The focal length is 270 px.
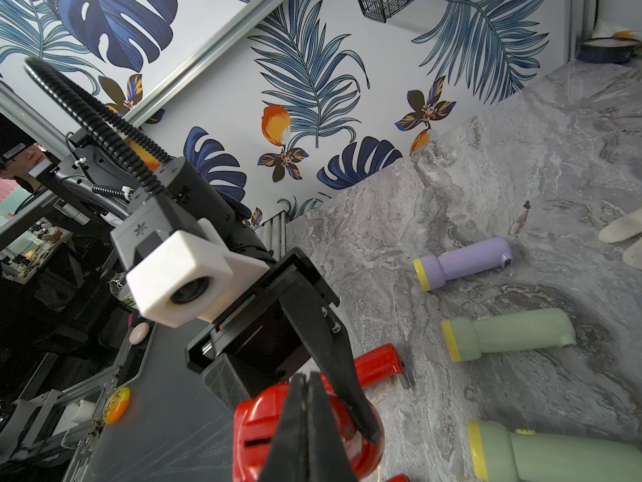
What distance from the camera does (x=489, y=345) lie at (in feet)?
1.041

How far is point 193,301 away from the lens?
0.114m

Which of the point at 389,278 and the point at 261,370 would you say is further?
the point at 389,278

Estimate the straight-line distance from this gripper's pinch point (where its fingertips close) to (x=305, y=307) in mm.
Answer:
60

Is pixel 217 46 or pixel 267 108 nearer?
pixel 217 46

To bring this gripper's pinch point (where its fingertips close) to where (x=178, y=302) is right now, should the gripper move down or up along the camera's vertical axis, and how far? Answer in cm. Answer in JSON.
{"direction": "up", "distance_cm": 2.5}

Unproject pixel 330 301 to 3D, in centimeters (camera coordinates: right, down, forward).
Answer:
(0.7, 4.3, 20.9)

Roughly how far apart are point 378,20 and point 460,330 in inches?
21.32

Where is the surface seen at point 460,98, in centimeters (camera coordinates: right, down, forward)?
(32.3, -31.1, 64.0)

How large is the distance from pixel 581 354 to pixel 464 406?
12.9 cm

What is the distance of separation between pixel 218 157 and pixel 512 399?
0.678 meters

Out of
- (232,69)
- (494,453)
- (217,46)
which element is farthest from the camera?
(232,69)

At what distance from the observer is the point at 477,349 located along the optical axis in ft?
1.042

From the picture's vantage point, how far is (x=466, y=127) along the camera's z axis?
596 mm

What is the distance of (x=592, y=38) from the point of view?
0.546m

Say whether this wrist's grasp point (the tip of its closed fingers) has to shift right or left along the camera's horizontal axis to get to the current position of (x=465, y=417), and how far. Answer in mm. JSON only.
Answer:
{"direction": "right", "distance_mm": 164}

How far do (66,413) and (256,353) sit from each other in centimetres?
88.5

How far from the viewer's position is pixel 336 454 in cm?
6.4

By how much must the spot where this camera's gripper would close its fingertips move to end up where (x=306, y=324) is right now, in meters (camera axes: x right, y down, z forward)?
(-0.004, -0.006, 0.053)

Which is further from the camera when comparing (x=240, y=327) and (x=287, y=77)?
(x=287, y=77)

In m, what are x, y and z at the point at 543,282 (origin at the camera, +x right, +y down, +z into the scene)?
(0.277, 0.048, 0.352)

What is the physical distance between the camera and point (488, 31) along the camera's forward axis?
0.565 m

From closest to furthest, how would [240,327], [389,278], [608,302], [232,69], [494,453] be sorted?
[240,327], [494,453], [608,302], [389,278], [232,69]

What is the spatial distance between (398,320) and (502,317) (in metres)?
0.134

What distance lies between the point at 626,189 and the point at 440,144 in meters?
0.305

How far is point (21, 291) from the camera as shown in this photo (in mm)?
1545

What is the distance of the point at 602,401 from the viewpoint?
27.0 centimetres
